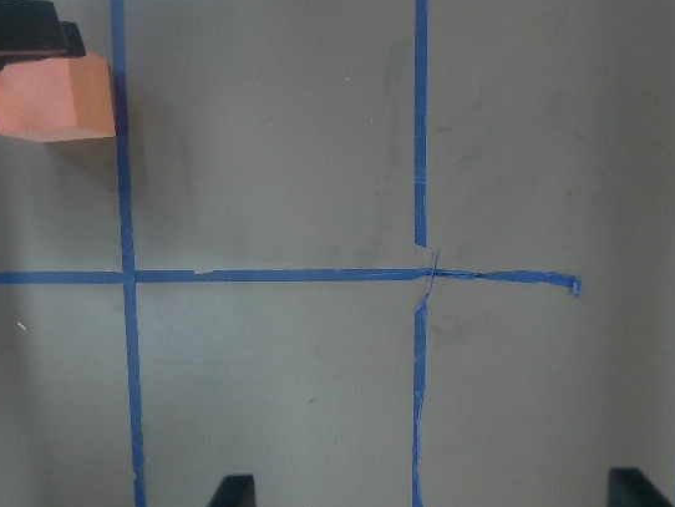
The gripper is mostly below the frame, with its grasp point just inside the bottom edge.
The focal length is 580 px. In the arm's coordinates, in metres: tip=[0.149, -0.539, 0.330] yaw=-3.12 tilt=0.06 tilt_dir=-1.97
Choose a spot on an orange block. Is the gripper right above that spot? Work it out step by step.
Orange block: at (49, 100)
Spot straight below the gripper: (393, 324)
Error right in the picture ≈ -0.242 m
Error up in the picture ≈ 0.176 m
Picture right, in the arm's axes = (cos(yaw), sin(yaw)) = (cos(-3.12), sin(-3.12)) = (-1.000, -0.022)
Picture up, in the arm's axes = (-sin(yaw), cos(yaw)) = (0.022, -1.000)
Move = error right × picture right + error up × picture up = -0.242 × (-1.000, -0.022) + 0.176 × (0.022, -1.000) = (0.246, -0.171) m
Goal = tip + move = (0.149, -0.539) + (0.246, -0.171) = (0.395, -0.710) m
Length of the move = √(0.246² + (-0.171)²) = 0.300 m
Lined up (within 0.02 m)? 0.300 ≥ 0.02, so no
